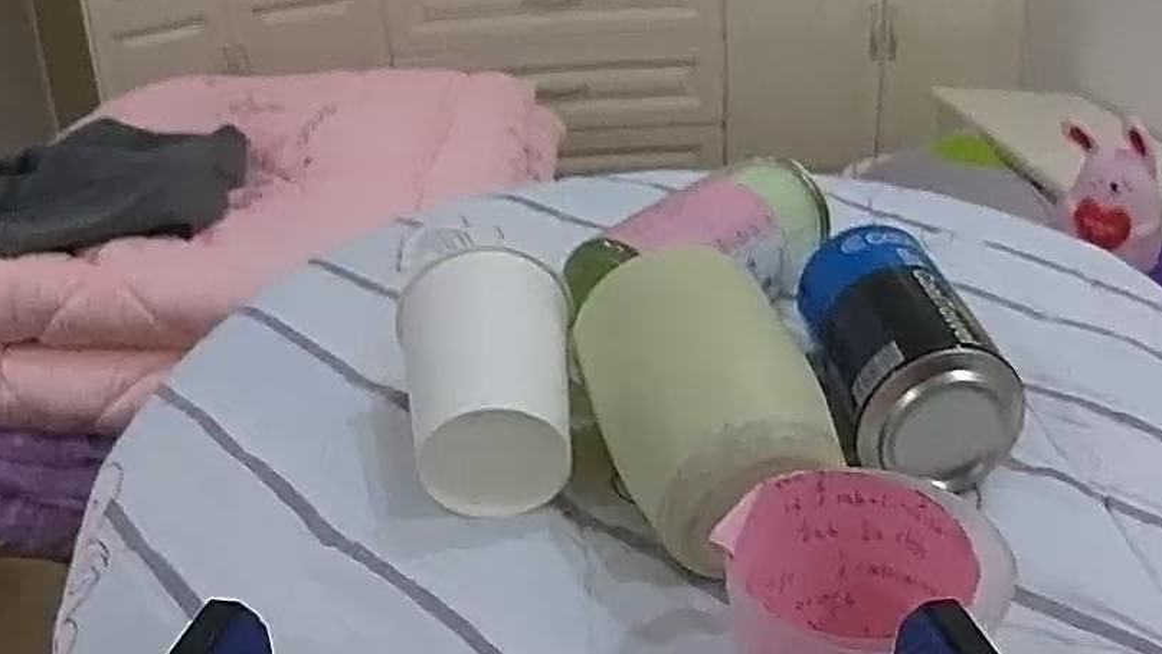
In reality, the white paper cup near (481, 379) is six centimetres wide.
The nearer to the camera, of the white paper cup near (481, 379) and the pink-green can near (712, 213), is the white paper cup.
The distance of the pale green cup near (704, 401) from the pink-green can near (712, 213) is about fourteen centimetres.
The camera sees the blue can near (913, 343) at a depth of twenty-nine centimetres.
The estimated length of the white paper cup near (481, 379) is ten centimetres.
